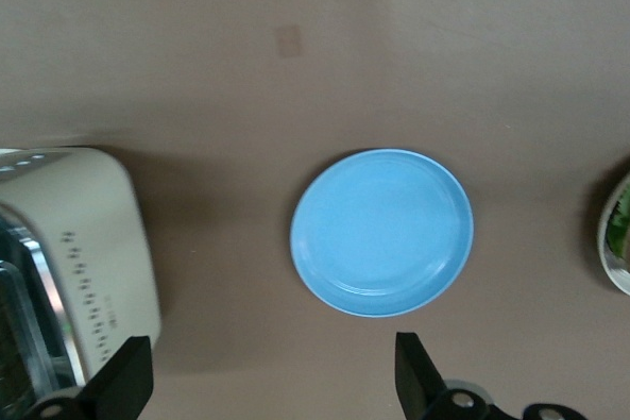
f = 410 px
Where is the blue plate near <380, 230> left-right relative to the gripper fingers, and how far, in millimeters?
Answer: From here, 97 millimeters to the right.
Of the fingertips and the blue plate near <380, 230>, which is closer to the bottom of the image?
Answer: The fingertips are closer to the bottom edge than the blue plate near <380, 230>.
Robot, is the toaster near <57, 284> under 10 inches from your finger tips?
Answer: Yep
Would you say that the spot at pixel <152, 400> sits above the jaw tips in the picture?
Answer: Nope.
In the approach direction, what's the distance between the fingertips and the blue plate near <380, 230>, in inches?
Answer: Roughly 11.8 inches.
